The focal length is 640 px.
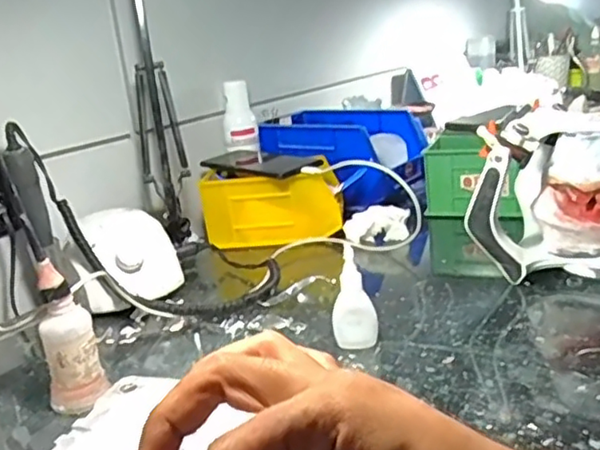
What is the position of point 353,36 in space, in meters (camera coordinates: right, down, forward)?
(0.130, -0.462, 1.563)

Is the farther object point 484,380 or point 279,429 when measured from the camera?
point 484,380

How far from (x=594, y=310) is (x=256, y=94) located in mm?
1302

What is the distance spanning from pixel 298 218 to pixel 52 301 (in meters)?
0.37

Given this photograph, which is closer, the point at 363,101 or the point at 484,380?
the point at 484,380

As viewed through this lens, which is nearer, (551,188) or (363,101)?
(551,188)

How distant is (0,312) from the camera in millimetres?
674

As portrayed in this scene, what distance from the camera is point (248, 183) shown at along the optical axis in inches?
29.90

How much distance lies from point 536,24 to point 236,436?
1626mm

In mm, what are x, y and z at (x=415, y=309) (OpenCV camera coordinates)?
(105, 77, 579)

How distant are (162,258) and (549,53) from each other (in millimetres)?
1323

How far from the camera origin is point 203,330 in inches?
22.83

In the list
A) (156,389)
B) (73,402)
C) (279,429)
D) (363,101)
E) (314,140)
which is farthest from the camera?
(363,101)

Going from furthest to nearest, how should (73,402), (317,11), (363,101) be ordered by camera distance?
(317,11), (363,101), (73,402)

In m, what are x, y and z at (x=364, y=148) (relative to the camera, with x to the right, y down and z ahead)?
(0.085, -0.101, 0.840)

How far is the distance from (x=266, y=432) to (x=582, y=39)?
1.70 m

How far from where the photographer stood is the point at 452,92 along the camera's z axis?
137.0 centimetres

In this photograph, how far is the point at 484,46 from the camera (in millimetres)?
1474

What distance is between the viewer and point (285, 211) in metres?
0.77

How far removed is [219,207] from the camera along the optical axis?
76.9 cm

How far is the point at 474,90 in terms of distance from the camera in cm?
134.0

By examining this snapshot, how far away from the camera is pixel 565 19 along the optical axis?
1.61m

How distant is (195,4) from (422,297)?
126.6 centimetres
